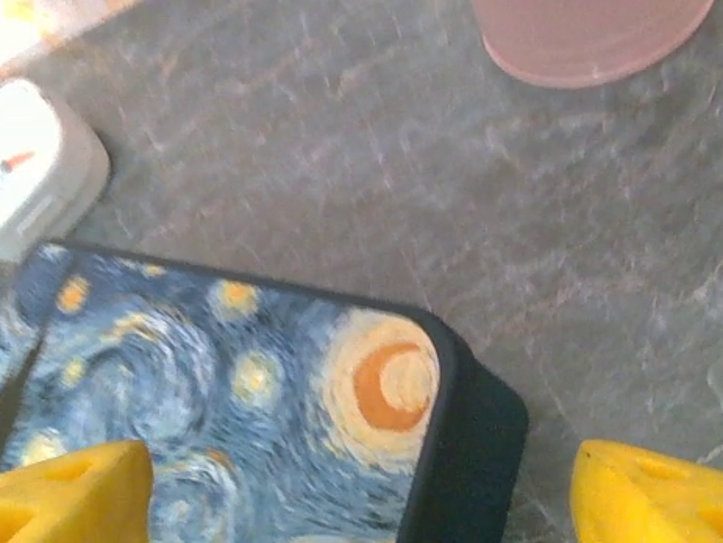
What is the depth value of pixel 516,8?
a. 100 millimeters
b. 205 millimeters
b

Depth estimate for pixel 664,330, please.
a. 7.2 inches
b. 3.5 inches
a

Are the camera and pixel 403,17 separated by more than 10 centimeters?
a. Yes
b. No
a

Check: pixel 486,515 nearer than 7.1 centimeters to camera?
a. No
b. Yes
a

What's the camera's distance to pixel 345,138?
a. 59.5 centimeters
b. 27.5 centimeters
b

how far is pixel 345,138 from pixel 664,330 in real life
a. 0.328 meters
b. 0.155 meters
b

